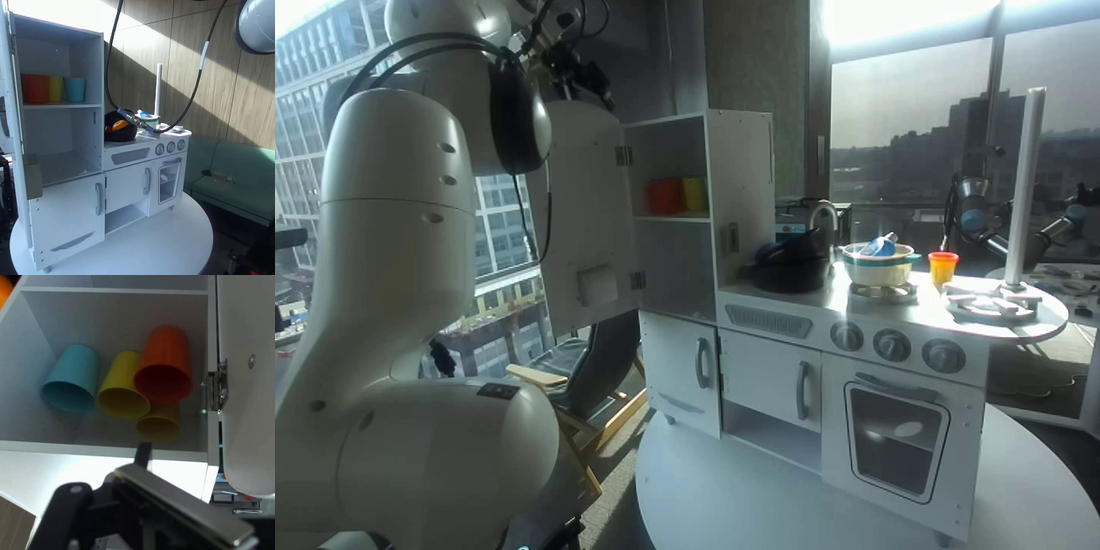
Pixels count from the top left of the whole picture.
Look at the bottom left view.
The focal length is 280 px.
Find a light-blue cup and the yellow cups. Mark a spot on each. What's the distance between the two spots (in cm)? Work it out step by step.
Light-blue cup: pixel (72, 371), depth ≈ 39.4 cm
Yellow cups: pixel (122, 374), depth ≈ 39.9 cm
Offset across the image ≈ 6.9 cm
Depth offset = 39.9 - 39.4 = 0.5 cm
Total distance = √(offset across the image² + depth offset²) = √(6.9² + 0.5²) = 6.9 cm
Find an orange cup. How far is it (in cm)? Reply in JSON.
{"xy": [166, 347], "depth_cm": 35.9}
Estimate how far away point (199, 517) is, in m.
0.08
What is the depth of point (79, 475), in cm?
27.8
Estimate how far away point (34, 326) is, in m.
0.39
